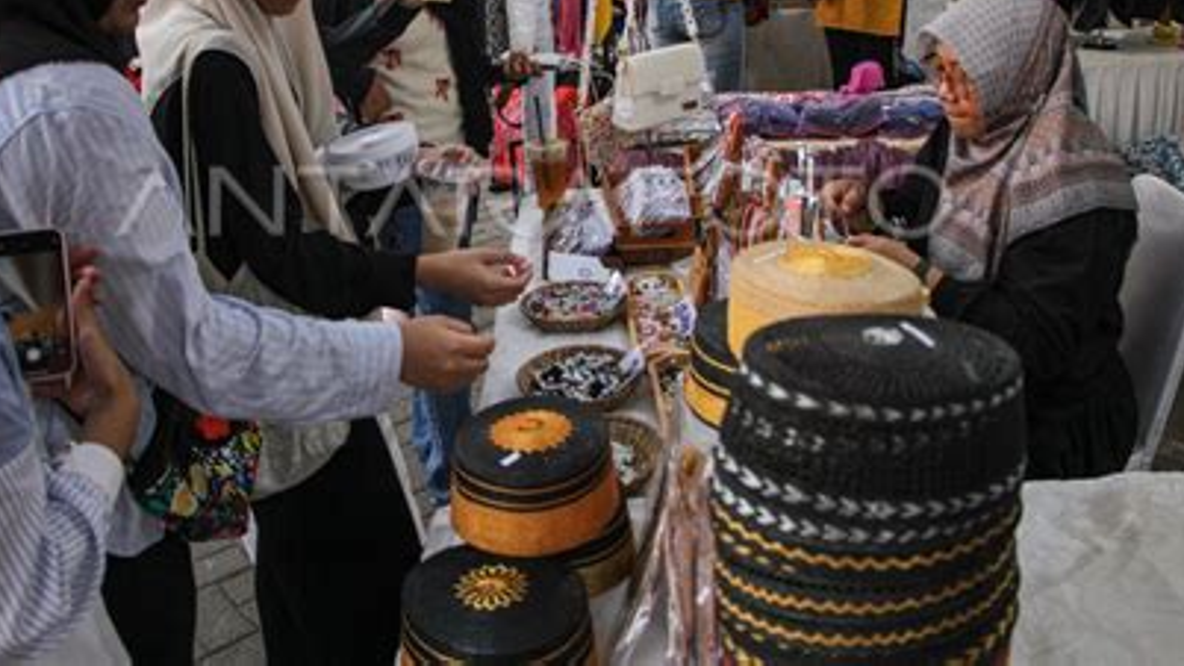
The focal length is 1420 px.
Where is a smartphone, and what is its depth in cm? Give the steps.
Position in the image: (33, 302)
Edge pixels: (19, 231), (54, 381)
Size in the image = sqrt((54 - 19)^2 + (381 - 231)^2) = 154 px
Physical size: about 13.7 cm
Distance from the camera = focal length * physical size / size in the image = 1420 * 13.7 / 154 = 126.3 cm
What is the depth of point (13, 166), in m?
1.324
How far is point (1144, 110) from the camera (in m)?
3.555
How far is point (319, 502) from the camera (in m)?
1.794
